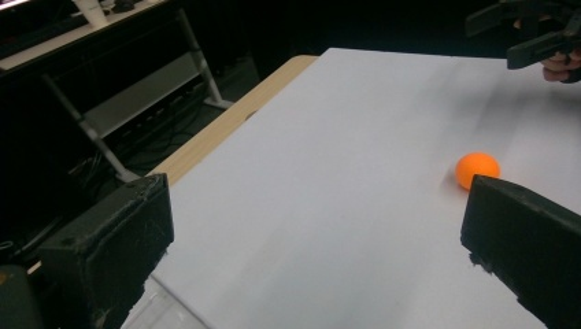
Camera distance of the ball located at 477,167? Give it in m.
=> 0.298
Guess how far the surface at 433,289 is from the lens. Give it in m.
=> 0.256
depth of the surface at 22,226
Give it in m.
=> 1.231
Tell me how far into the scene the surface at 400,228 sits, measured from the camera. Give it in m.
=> 0.305
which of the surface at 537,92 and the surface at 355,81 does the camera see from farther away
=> surface at 355,81
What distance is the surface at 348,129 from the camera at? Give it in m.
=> 0.442
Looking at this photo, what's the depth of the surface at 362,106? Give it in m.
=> 0.479
